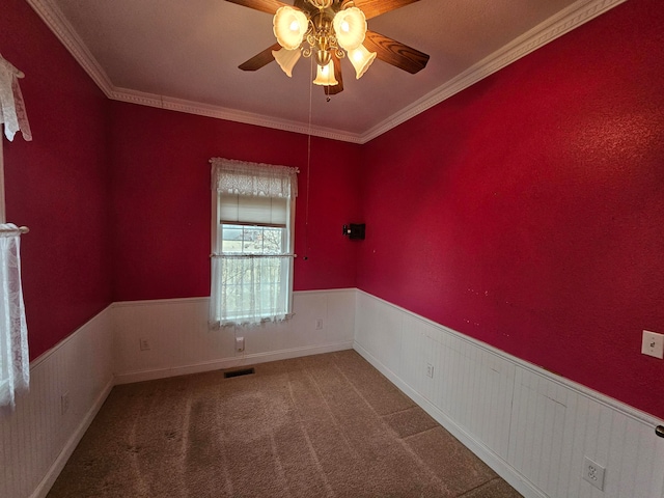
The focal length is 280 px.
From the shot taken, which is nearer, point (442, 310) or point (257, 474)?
point (257, 474)

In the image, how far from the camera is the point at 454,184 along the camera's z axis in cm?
214

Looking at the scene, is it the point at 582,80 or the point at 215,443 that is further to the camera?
the point at 215,443

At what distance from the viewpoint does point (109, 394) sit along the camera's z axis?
244cm

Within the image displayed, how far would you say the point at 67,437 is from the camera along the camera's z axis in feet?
5.87

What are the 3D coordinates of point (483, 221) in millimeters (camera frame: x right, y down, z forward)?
(1046, -189, 1918)

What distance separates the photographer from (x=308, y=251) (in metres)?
3.28

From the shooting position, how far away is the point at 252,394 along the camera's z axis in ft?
8.29

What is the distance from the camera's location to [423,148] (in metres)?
2.46

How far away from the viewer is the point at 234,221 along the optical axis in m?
2.92

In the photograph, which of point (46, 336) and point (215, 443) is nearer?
point (46, 336)

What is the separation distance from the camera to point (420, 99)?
241 centimetres

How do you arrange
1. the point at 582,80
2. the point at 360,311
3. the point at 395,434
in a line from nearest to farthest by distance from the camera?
the point at 582,80, the point at 395,434, the point at 360,311

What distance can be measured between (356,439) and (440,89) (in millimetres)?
2747

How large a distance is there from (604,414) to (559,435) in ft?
0.92

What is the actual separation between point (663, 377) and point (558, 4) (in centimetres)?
180

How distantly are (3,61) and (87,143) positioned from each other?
1050 mm

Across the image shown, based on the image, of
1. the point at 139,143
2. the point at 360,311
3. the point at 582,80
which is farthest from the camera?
the point at 360,311

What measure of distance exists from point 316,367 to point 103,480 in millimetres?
1843

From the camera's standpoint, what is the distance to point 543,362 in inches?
62.1

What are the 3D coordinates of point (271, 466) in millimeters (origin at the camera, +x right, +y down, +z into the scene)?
(-385, 1379, 1768)

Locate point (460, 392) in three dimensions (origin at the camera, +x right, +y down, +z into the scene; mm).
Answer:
(962, 1079, 2092)

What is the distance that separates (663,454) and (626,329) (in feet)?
1.62
